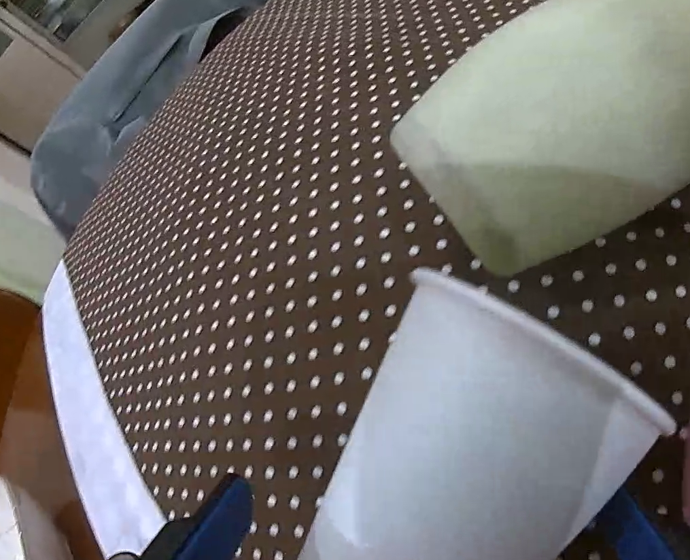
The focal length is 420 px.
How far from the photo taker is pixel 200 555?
7.5 cm

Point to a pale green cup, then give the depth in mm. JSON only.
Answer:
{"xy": [582, 126], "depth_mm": 79}

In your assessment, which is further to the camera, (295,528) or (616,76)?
(295,528)

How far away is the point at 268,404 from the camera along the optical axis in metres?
0.17

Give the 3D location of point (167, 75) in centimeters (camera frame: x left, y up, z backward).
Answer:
(28.8, 32.9, -56.1)

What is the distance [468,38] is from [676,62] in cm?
16.4

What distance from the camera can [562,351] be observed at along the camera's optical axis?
59 millimetres

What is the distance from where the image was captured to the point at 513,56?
0.289ft

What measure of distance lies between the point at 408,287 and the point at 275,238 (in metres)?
0.08

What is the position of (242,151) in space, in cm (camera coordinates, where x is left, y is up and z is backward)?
(6.8, 8.4, -25.8)

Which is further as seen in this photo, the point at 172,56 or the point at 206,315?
the point at 172,56

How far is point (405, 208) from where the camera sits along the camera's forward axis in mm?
170

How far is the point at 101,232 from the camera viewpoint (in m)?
0.35

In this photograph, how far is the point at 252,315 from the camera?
0.631 ft

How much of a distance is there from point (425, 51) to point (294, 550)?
257 mm

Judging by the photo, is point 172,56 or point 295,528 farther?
point 172,56

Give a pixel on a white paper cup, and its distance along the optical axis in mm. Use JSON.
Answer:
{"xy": [474, 480], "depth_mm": 65}

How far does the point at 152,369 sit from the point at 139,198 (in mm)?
175

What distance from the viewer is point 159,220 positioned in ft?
0.93
